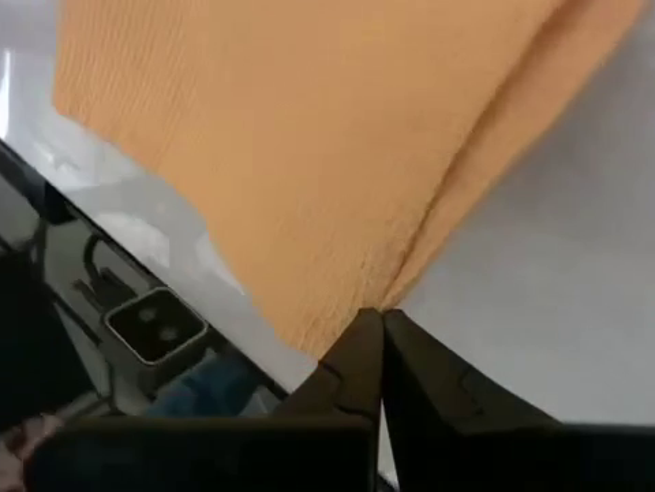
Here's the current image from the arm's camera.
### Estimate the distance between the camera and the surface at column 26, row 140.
308 mm

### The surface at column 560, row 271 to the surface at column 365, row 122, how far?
91 mm

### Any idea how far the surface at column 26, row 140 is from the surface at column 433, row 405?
345 mm

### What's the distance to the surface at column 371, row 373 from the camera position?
71 mm

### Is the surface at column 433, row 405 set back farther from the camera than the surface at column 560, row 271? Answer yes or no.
No

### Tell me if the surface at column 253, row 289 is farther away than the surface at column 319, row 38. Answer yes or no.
Yes

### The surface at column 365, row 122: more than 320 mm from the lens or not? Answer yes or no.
No

